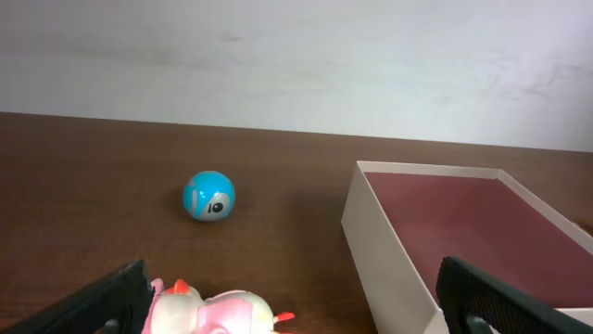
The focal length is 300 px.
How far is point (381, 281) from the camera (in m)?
0.271
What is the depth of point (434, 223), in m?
0.410
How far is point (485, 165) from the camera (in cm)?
60.7
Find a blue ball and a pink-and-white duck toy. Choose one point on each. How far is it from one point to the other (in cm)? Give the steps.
Blue ball: pixel (208, 191), depth ≈ 33.2 cm
Pink-and-white duck toy: pixel (235, 312), depth ≈ 21.1 cm
Difference across the image ≈ 9.3 cm
Depth difference = 33.2 - 21.1 = 12.1 cm
Distance = √(difference across the image² + depth difference²) = √(9.3² + 12.1²) = 15.3 cm
